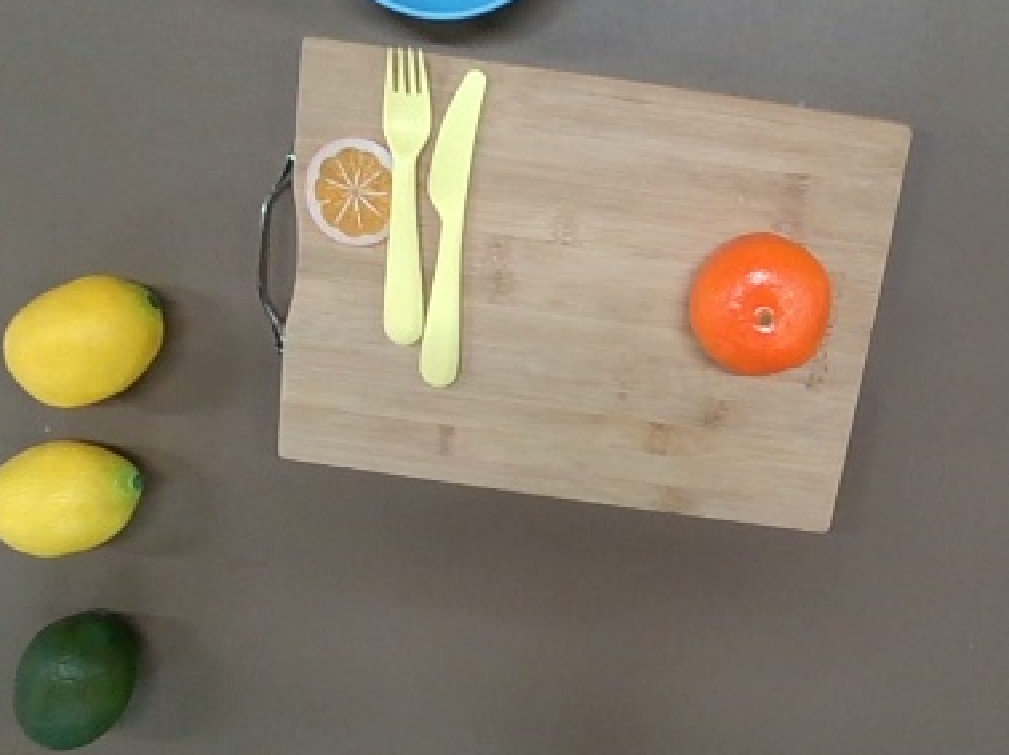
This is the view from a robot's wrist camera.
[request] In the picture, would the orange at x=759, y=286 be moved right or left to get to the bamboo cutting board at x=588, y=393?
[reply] Left
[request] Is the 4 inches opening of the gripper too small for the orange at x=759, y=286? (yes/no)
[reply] No
